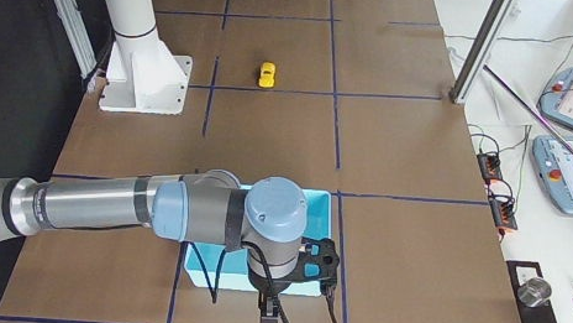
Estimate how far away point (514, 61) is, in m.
1.723
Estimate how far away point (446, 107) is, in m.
1.430
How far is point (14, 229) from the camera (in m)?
0.723
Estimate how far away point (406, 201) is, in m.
1.224
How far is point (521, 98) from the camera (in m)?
1.551
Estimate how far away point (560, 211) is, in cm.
132.7
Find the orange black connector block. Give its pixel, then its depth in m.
(503, 208), 1.286 m
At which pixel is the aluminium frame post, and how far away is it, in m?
(501, 10), 1.174 m
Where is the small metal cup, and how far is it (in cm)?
(535, 291), 108.8 cm
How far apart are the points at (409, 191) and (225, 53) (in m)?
0.788
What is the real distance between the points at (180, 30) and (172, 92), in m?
0.337
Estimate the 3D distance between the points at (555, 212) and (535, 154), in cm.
21.0
